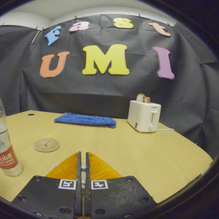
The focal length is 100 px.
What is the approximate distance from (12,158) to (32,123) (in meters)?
0.400

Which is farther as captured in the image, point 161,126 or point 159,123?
point 159,123

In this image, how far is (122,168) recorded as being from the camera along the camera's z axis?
0.201 metres

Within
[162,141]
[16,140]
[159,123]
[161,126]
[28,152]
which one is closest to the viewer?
[28,152]

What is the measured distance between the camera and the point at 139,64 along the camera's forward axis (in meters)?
0.621

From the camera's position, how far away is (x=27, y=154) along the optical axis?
169mm

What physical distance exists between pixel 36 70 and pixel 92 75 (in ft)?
1.923

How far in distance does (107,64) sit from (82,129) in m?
0.547

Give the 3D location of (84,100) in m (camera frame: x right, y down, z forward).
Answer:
(-0.177, -0.073, 0.691)

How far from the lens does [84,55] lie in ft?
2.190

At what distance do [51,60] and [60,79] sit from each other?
0.280m

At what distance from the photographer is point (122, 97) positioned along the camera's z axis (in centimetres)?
67.3

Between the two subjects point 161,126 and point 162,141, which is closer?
point 162,141

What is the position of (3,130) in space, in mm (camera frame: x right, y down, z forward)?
(-173, 41, 85)

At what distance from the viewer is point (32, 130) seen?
329 millimetres

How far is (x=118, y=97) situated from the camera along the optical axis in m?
0.675

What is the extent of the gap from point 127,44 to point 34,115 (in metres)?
0.981

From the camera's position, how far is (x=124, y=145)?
0.334 metres

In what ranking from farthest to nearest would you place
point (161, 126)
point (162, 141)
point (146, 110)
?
point (161, 126) > point (146, 110) > point (162, 141)

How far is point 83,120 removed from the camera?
0.526 metres

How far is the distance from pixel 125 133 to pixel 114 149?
0.570 feet

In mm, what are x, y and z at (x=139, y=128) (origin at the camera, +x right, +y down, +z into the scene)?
(160, 108, 476)

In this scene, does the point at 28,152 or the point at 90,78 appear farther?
the point at 90,78
